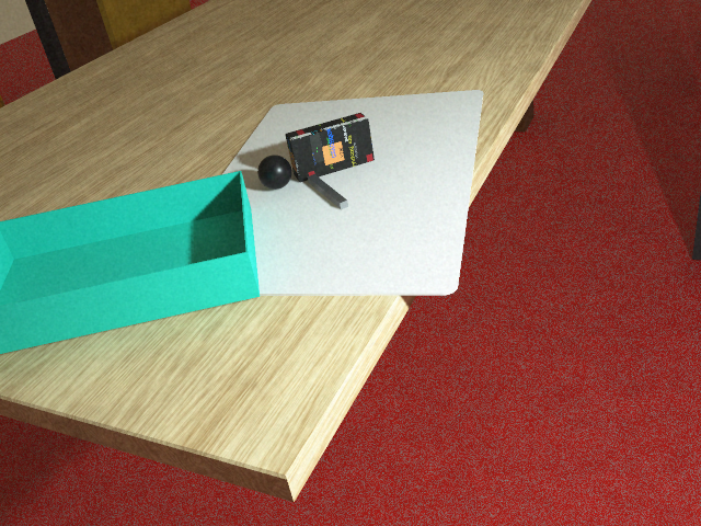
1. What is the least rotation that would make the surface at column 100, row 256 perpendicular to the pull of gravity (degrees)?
0 degrees
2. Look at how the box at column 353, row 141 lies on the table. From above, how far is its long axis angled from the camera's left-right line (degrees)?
20 degrees
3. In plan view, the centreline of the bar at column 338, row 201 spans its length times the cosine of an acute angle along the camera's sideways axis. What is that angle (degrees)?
62 degrees
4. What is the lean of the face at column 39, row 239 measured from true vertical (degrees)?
0 degrees
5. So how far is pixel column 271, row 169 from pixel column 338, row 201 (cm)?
10cm
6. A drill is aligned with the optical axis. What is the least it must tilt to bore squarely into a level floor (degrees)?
57 degrees
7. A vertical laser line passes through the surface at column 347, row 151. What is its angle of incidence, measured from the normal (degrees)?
90 degrees
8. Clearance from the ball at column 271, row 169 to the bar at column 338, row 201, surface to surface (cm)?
2cm
